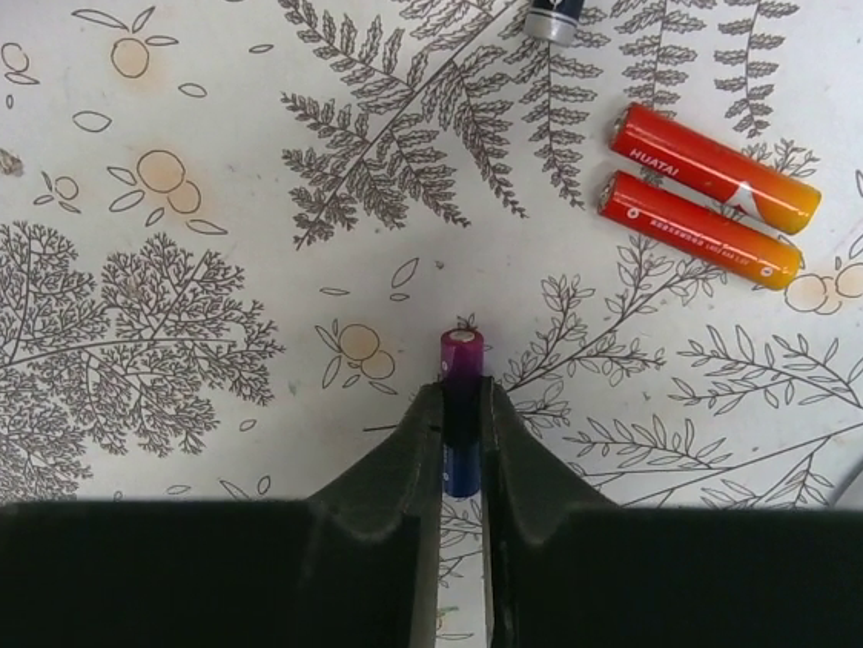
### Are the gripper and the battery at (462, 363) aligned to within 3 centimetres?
yes

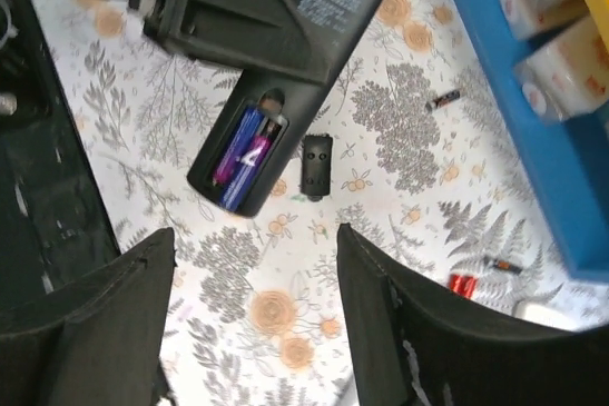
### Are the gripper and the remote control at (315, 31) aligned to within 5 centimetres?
yes

